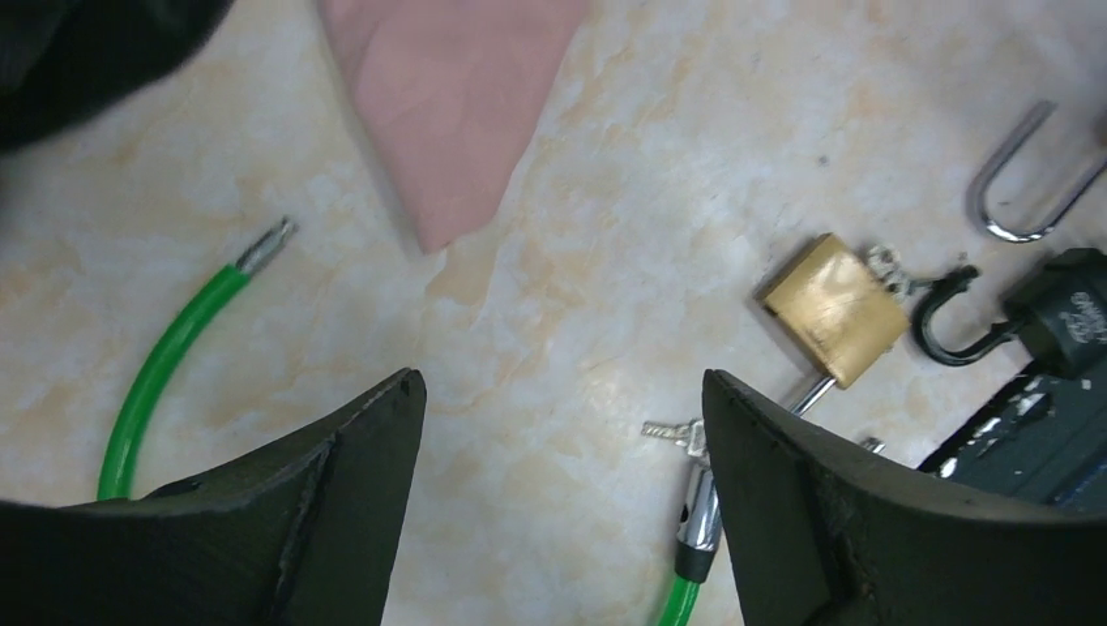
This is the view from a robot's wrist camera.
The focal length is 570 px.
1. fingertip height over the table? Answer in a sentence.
I'd estimate 0.139m.
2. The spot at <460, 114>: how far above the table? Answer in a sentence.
Its height is 0.023m.
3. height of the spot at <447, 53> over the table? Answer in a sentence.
It's 0.026m up.
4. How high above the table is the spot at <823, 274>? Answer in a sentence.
It's 0.017m up.
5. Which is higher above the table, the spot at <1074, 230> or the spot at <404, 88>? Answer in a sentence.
The spot at <404, 88> is higher.
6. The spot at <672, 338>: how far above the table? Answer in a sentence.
It's 0.000m up.
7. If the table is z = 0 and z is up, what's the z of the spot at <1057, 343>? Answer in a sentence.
Its height is 0.023m.
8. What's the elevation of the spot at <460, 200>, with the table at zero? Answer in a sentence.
It's 0.020m up.
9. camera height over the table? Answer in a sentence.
The camera is at 0.287m.
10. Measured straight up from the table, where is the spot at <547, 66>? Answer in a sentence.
Its height is 0.022m.
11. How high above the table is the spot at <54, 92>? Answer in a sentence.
Its height is 0.019m.
